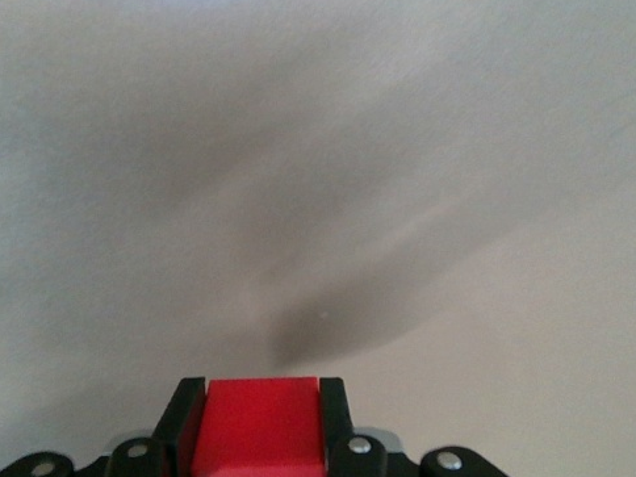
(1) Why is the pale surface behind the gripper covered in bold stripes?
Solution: It isn't striped; it's plain with soft shadows.
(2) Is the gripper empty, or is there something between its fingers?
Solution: Something is between its fingers.
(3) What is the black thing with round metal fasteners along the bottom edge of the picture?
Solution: It looks like the robot's gripper.
(4) What's the distance to the red cube at pixel x=255, y=438 from the camera position? No need to be exact. Use a full sentence.
Solution: As far as I can tell, the red cube at pixel x=255, y=438 is 143 mm from the camera.
